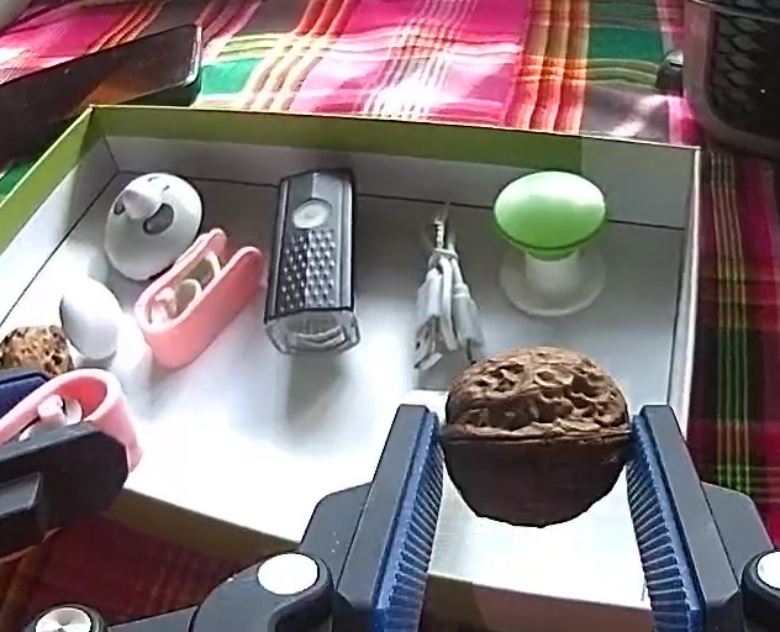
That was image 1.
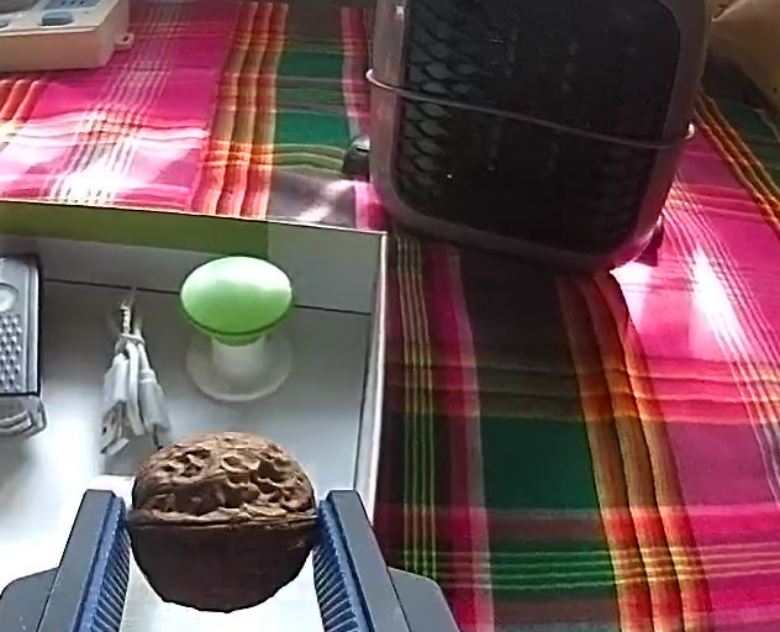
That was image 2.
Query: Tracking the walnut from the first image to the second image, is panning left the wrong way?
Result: no
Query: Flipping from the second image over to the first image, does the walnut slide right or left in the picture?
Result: right
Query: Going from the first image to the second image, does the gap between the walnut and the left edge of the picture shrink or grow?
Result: shrink
